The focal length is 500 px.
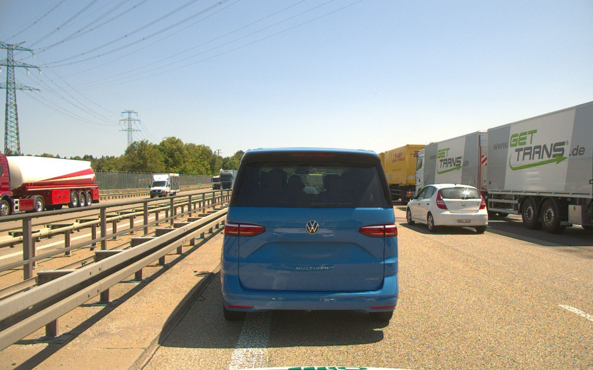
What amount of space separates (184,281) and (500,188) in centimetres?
1518

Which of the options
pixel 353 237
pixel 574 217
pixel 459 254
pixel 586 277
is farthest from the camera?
pixel 574 217

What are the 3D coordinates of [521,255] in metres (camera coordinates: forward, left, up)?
(10.70, -4.72, -1.51)

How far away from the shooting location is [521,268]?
30.0 ft

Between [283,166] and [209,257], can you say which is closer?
[283,166]

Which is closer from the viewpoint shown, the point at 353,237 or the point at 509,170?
the point at 353,237

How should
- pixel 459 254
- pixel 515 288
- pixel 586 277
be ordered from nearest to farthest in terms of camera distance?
pixel 515 288
pixel 586 277
pixel 459 254

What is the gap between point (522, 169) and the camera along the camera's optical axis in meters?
17.5

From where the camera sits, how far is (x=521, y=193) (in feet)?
57.8

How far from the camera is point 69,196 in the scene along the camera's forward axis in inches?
1344

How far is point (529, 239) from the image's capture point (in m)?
13.8

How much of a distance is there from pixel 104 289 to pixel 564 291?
616cm

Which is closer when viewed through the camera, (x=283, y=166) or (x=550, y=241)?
(x=283, y=166)

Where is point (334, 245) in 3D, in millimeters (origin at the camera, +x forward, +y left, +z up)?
(4839, -325, -587)

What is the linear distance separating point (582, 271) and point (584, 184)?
19.7 feet

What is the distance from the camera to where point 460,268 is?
8.97 m

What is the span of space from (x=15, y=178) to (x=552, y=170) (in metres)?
26.3

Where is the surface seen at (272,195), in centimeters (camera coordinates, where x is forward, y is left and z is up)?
(490, 29, -13)

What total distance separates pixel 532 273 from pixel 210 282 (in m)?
5.45

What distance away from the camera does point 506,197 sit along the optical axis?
20157 millimetres

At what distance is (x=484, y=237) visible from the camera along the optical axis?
1414cm

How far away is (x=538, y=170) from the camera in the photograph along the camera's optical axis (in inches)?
642

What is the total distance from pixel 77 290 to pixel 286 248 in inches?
74.1
